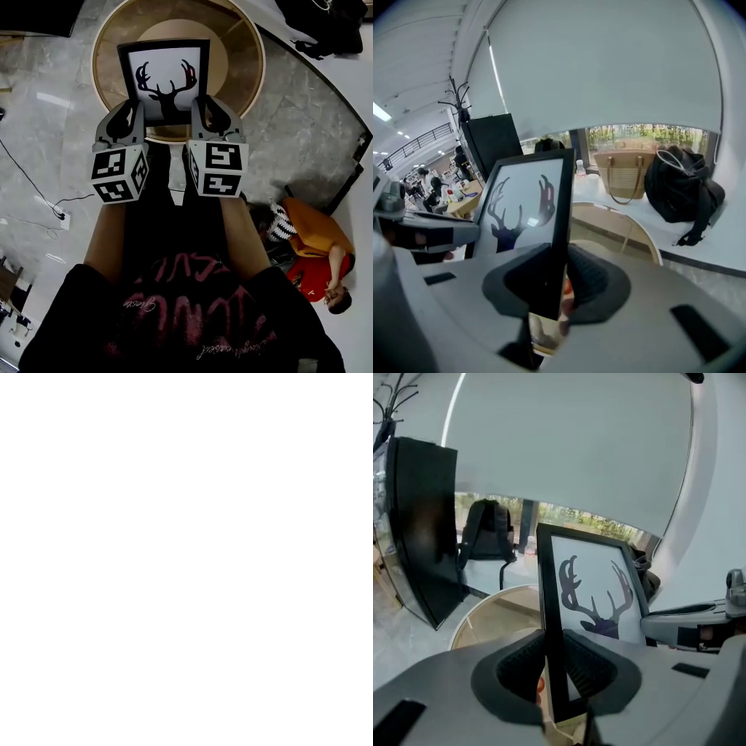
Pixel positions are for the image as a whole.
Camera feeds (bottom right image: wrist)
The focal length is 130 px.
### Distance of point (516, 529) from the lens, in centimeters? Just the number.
92

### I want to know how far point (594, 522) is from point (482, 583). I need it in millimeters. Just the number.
1028

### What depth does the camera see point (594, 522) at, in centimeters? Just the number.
109

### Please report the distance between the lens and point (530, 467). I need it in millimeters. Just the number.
638

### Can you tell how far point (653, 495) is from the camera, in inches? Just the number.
24

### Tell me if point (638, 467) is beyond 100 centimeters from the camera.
no

